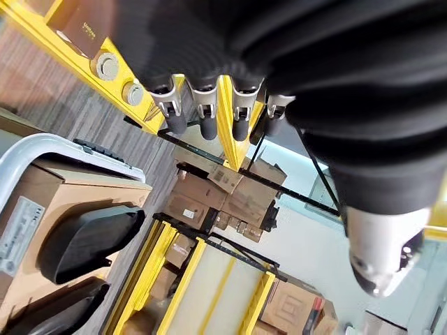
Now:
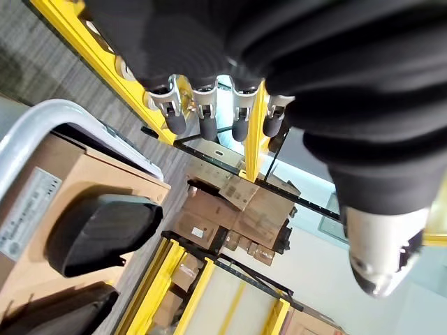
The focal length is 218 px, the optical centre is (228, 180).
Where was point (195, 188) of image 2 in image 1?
[184, 172]
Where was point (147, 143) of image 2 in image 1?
[130, 132]
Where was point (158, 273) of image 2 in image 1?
[152, 252]
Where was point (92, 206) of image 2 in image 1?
[75, 226]
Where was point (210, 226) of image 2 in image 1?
[201, 207]
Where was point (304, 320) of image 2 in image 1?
[288, 289]
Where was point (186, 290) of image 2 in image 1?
[179, 267]
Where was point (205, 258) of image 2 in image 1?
[197, 238]
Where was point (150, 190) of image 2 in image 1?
[131, 196]
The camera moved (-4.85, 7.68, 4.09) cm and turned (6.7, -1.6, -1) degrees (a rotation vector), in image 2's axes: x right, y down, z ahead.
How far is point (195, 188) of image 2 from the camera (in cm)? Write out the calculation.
In image 1: (184, 172)
Lens distortion: small
Without the rotation = (184, 172) rotated by (-6.7, 1.6, 1) degrees = (190, 197)
Shift in y = 197 - 188 = 9 px, too small to triangulate
Depth by eye: about 213.4 cm
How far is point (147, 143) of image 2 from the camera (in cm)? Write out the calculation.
In image 1: (130, 132)
Lens distortion: small
Without the rotation = (130, 132) rotated by (-6.7, 1.6, 1) degrees = (140, 157)
Shift in y = 157 - 143 = 14 px
Pixels from centre = 157 - 180 = -23 px
Depth = (focal length * move down - pixels from centre * move ahead) / shift = (218 * 7.68 - (-23) * 4.09) / 14 = (1674.24 - (-94.07)) / 14 = 1768.31 / 14 = 126.3 cm
